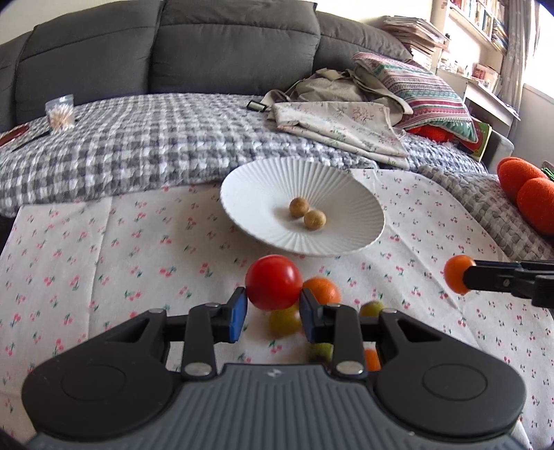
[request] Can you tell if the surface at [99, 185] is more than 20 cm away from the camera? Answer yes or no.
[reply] Yes.
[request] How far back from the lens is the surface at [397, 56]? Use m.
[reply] Roughly 0.873 m.
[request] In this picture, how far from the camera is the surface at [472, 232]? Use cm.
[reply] It's roughly 36.3 cm from the lens.
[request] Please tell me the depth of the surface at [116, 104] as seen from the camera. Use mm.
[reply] It's 577 mm away.
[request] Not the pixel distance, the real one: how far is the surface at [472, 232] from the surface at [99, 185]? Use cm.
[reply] Estimated: 62.9 cm.
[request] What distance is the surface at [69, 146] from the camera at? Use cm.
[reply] It's 32.1 cm away.
